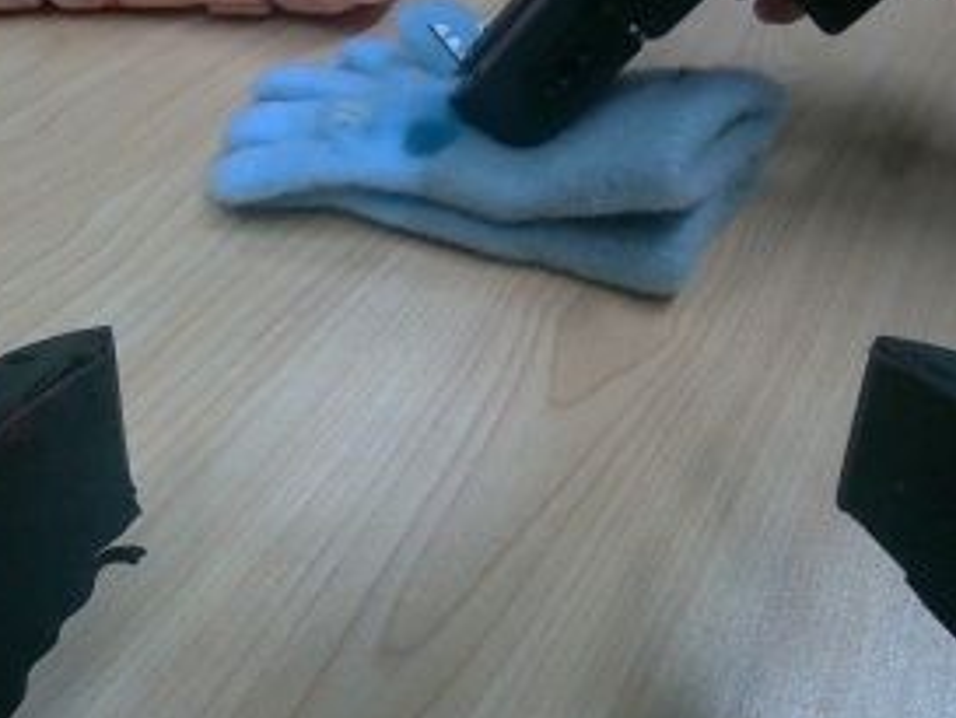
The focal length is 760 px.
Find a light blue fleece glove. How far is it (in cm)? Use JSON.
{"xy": [600, 204], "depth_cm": 16.7}
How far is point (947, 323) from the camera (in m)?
0.165
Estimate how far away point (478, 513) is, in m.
0.136
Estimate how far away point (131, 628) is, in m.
0.123
